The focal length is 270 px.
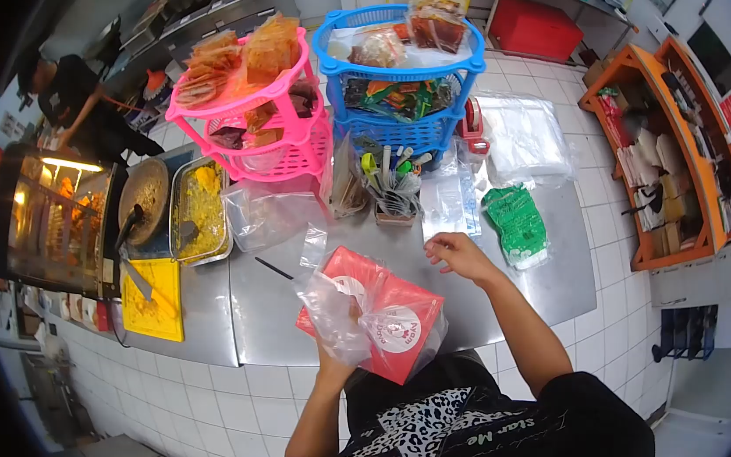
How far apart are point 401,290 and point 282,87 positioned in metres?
0.39

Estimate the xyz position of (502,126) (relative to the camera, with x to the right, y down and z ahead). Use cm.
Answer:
(38.3, -28.8, 65.1)

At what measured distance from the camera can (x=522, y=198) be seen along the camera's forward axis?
603 millimetres

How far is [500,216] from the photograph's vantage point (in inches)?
23.73

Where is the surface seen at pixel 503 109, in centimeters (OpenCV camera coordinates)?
(40.2, -35.2, 66.4)

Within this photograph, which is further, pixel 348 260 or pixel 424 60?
pixel 348 260

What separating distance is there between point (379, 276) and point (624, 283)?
6.577 feet

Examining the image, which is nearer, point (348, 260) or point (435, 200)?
point (348, 260)

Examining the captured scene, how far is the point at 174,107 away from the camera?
0.36 m

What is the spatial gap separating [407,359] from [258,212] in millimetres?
498

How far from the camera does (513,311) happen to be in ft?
1.21

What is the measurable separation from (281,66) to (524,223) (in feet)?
2.08

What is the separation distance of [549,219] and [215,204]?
0.93 metres

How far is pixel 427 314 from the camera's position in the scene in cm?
44.5

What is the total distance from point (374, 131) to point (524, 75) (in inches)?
77.06

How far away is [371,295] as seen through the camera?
457mm

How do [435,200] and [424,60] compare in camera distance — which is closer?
[424,60]

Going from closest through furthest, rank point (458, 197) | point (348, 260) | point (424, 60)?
point (424, 60) < point (348, 260) < point (458, 197)

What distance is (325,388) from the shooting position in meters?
0.32

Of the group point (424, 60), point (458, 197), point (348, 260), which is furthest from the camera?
point (458, 197)

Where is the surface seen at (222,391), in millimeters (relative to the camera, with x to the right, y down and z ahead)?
(-1022, 1127, 1425)

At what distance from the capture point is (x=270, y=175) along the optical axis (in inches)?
25.85

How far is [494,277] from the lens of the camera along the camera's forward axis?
0.39 metres
